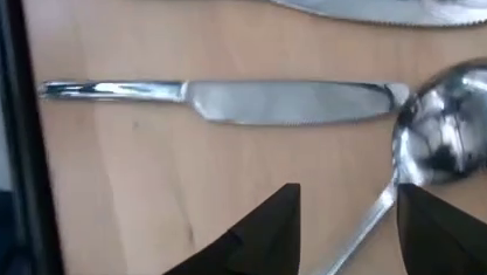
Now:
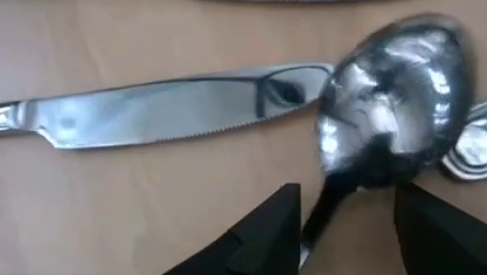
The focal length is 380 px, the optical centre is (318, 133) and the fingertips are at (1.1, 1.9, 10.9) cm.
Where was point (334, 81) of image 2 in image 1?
[417, 101]
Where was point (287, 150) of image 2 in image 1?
[369, 144]
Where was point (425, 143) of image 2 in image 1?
[480, 154]
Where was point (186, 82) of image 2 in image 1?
[300, 83]
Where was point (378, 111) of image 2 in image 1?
[446, 128]
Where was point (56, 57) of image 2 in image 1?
[204, 51]
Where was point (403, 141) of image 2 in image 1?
[463, 151]
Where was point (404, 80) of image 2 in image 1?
[469, 105]
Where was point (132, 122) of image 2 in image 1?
[259, 108]
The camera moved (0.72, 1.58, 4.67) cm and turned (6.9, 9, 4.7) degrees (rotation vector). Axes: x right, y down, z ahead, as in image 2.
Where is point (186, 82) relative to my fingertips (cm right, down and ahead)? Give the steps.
In image 1: (300, 83)
Lens distortion: small
With the camera's turn undone = (300, 83) rotated by (-6.9, -9, -4.7) degrees = (237, 133)
Disparity in x = 237 − 186 = 51 px
Pixels from centre = 237 − 318 = -81 px
Depth = (focal length × move right − pixels from centre × move ahead) ÷ disparity = (380 × 0.72 − (-81) × 4.67) ÷ 51 = (273.6 − (-378.27)) ÷ 51 = 651.87 ÷ 51 = 12.8 cm
Right of the camera = (x − centre x) × depth ÷ focal length = (186 − 318) × 12.8 ÷ 380 = -4.4 cm
Down from the camera = (y − centre y) × depth ÷ focal length = (82 − 133) × 12.8 ÷ 380 = -1.7 cm
From the fingertips = (right, down, depth) − fingertips = (-4.4, -1.7, 12.8) − (1.1, 1.9, 10.9) = (-5.5, -3.6, 1.9) cm
Between the fingers? no
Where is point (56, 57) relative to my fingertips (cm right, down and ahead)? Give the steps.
In image 1: (204, 51)
Lens distortion: small
With the camera's turn undone = (204, 51) rotated by (-6.9, -9, -4.7) degrees = (133, 107)
Disparity in x = 133 − 56 = 77 px
Pixels from centre = 133 − 318 = -185 px
Depth = (focal length × move right − pixels from centre × move ahead) ÷ disparity = (380 × 0.72 − (-185) × 4.67) ÷ 77 = (273.6 − (-863.95)) ÷ 77 = 1137.55 ÷ 77 = 14.8 cm
Right of the camera = (x − centre x) × depth ÷ focal length = (56 − 318) × 14.8 ÷ 380 = -10.2 cm
Down from the camera = (y − centre y) × depth ÷ focal length = (57 − 133) × 14.8 ÷ 380 = -3.0 cm
From the fingertips = (right, down, depth) − fingertips = (-10.2, -3.0, 14.8) − (1.1, 1.9, 10.9) = (-11.3, -4.9, 3.9) cm
Between the fingers? no
